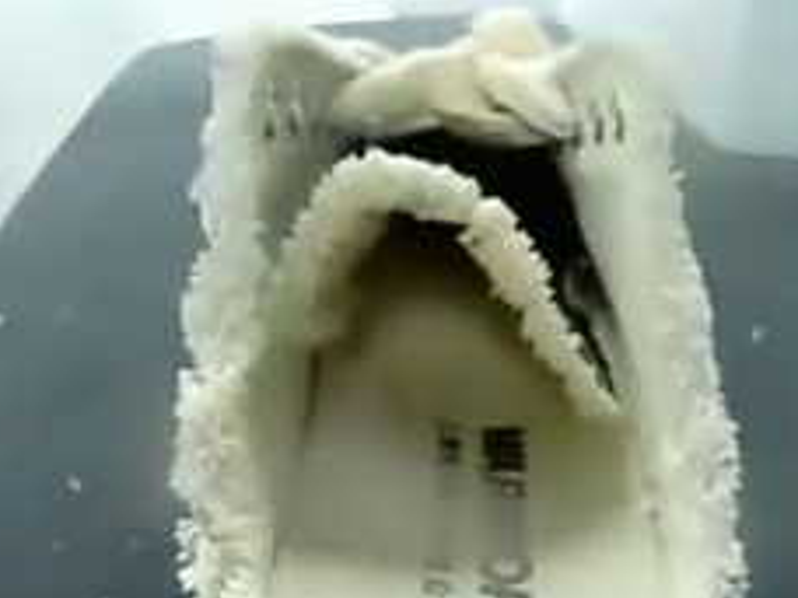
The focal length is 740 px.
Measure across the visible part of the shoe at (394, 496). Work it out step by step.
Real span ≈ 7.3 cm
Endpoints: (187, 503), (736, 485)
Span in pixels = √((736 - 187)² + (503 - 485)²) = 549 px
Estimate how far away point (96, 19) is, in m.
1.197
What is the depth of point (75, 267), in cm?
24.9
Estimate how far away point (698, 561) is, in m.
0.093
